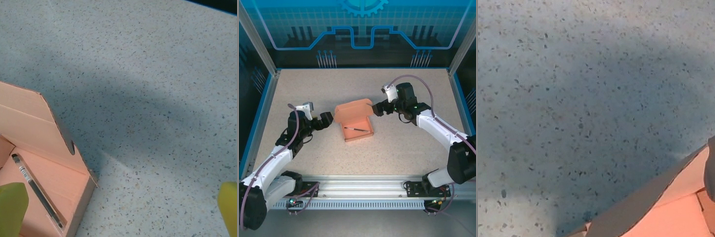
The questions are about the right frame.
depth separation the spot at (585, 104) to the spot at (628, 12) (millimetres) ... 86
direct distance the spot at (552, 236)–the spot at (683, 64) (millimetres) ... 247
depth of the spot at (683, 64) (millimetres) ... 416
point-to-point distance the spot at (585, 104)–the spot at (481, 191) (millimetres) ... 114
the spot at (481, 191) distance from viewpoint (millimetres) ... 238
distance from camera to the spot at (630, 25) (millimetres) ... 393
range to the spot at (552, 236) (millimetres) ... 252
